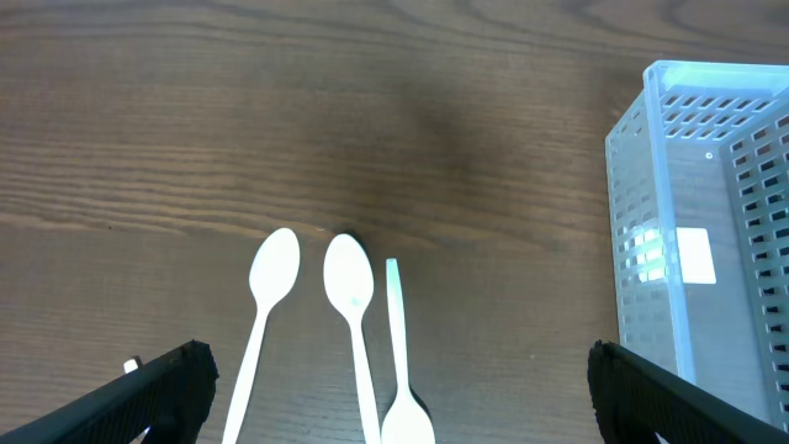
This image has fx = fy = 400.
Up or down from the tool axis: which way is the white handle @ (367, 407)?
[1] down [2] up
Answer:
1
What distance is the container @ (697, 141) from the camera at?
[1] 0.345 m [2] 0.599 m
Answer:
1
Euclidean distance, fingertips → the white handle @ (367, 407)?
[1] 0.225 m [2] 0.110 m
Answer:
1
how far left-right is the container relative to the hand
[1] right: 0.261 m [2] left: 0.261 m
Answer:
1
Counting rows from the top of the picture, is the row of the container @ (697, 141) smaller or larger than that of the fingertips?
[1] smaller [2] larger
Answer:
1
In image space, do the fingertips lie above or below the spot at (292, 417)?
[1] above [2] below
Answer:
1
